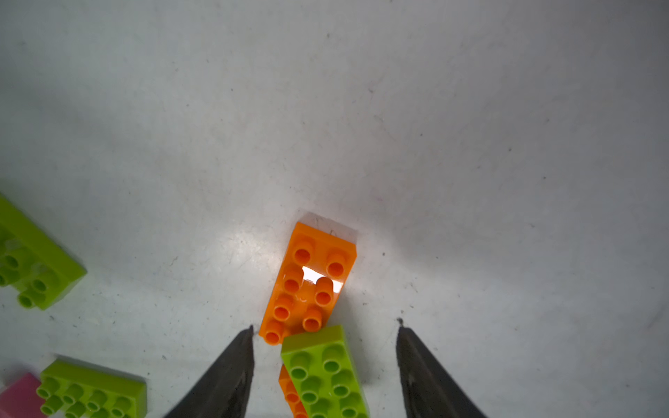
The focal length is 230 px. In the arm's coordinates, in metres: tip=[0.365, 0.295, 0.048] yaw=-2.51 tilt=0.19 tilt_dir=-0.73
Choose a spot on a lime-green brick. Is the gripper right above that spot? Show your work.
Lime-green brick: at (317, 357)
Spot straight below the gripper: (331, 308)
Offset right in the image ≈ -0.006 m
Offset up in the image ≈ -0.022 m
Image right, in the arm's axes = (cos(yaw), sin(yaw)) = (cos(-2.51), sin(-2.51)) = (-0.807, -0.590)
Image up, in the arm's axes = (-sin(yaw), cos(yaw)) = (0.590, -0.807)
Move = offset right · image right + offset up · image up = -0.006 · (-0.807, -0.590) + (-0.022) · (0.590, -0.807) = (-0.008, 0.021) m
New position = tip + move = (0.365, 0.295) + (-0.008, 0.021) = (0.357, 0.316) m
Length of the move = √((-0.008)² + 0.021²) = 0.022 m
Lined up (within 0.02 m)? 0.022 ≥ 0.02, so no
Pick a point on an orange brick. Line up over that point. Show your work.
Orange brick: at (319, 258)
Spot straight below the gripper: (331, 308)
Offset right in the image ≈ -0.006 m
Offset up in the image ≈ 0.022 m
Image right, in the arm's axes = (cos(yaw), sin(yaw)) = (cos(-2.51), sin(-2.51)) = (-0.807, -0.590)
Image up, in the arm's axes = (-sin(yaw), cos(yaw)) = (0.590, -0.807)
Move = offset right · image right + offset up · image up = -0.006 · (-0.807, -0.590) + 0.022 · (0.590, -0.807) = (0.018, -0.014) m
New position = tip + move = (0.365, 0.295) + (0.018, -0.014) = (0.383, 0.281) m
Length of the move = √(0.018² + (-0.014)²) = 0.023 m
Lined up before moving (within 0.02 m)? 0.023 ≥ 0.02, so no
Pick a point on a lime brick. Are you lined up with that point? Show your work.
Lime brick: at (80, 391)
Spot straight below the gripper: (331, 308)
Offset right in the image ≈ -0.164 m
Offset up in the image ≈ -0.075 m
Image right, in the arm's axes = (cos(yaw), sin(yaw)) = (cos(-2.51), sin(-2.51)) = (-0.807, -0.590)
Image up, in the arm's axes = (-sin(yaw), cos(yaw)) = (0.590, -0.807)
Move = offset right · image right + offset up · image up = -0.164 · (-0.807, -0.590) + (-0.075) · (0.590, -0.807) = (0.088, 0.157) m
New position = tip + move = (0.365, 0.295) + (0.088, 0.157) = (0.453, 0.452) m
Length of the move = √(0.088² + 0.157²) = 0.180 m
Lined up (within 0.02 m)? 0.180 ≥ 0.02, so no
